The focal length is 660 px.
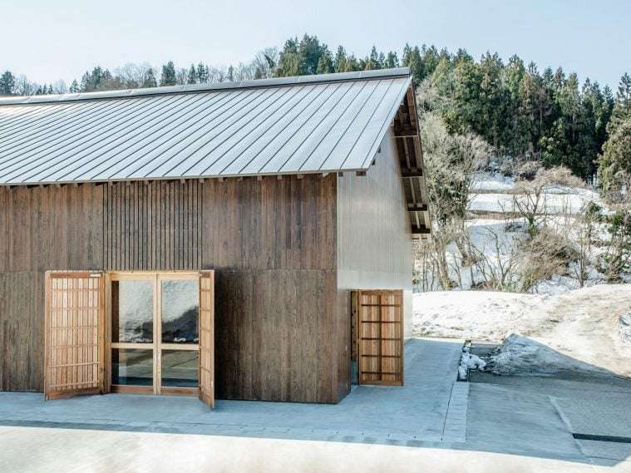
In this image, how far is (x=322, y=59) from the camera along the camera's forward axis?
178 ft

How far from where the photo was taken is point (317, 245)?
30.8ft

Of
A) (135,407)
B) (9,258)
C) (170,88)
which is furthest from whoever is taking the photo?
(170,88)

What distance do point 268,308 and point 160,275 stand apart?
1.77 metres

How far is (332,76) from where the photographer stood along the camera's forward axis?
1379cm

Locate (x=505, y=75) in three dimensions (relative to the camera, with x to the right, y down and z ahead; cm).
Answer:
(1462, -1244, 5100)

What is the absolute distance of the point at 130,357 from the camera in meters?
10.0

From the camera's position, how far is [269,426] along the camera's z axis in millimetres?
7870

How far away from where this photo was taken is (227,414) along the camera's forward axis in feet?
28.2

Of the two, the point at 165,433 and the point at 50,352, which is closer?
the point at 165,433

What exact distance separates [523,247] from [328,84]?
20.2 metres

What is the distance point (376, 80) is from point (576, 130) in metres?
36.2

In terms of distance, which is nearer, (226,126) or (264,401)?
(264,401)

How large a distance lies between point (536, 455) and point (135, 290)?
621cm

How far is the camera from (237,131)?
440 inches

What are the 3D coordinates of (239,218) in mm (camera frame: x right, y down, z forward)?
(-1122, -269, 9693)

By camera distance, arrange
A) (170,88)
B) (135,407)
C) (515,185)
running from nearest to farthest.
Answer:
(135,407) → (170,88) → (515,185)

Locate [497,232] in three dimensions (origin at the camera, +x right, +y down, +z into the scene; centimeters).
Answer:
(988, -23, 3586)

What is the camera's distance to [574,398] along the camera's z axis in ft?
33.1

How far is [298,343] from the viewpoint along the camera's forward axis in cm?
941

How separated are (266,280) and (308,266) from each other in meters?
0.65

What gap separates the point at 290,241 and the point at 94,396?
3.74 metres
